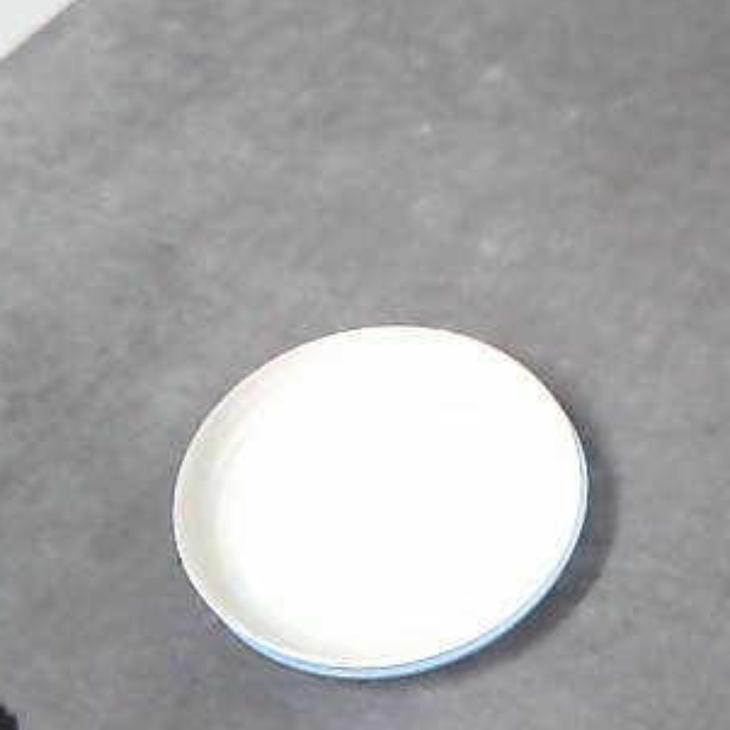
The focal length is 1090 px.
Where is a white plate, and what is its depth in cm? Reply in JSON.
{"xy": [381, 493], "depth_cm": 56.2}
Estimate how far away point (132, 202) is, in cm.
76.1
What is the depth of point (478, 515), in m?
0.539
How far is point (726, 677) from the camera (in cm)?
47.0
